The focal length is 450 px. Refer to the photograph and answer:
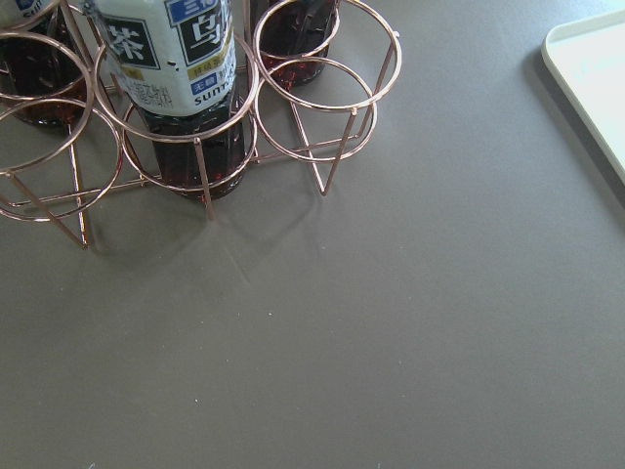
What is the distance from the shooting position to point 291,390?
30.9cm

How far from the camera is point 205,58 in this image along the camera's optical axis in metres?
0.214

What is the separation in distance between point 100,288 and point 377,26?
332mm

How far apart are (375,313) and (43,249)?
0.240 m

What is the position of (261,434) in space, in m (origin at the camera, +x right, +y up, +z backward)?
(-0.034, -0.129, -0.297)

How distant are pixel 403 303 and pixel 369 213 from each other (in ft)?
0.247

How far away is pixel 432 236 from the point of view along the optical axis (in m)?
0.363

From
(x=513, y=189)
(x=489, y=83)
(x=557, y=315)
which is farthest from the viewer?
(x=489, y=83)

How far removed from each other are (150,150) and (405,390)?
0.259 metres

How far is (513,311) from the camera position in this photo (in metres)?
0.351

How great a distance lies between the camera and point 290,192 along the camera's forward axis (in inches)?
14.09

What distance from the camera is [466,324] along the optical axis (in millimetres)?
342

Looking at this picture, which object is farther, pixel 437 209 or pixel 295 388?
pixel 437 209

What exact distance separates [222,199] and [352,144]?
11.8cm

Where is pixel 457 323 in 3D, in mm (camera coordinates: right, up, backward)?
(108, -65, -341)

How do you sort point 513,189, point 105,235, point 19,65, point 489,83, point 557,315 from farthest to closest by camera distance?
point 489,83
point 513,189
point 557,315
point 105,235
point 19,65

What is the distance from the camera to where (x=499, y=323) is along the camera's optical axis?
0.346 metres

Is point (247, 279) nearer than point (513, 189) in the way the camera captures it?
Yes

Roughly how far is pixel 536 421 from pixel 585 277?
0.126 m

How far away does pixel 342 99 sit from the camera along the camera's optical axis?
394mm

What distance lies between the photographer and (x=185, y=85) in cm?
22.0

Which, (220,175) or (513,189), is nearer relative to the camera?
(220,175)

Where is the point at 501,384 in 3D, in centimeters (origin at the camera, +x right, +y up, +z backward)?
(13.7, -10.7, -33.1)
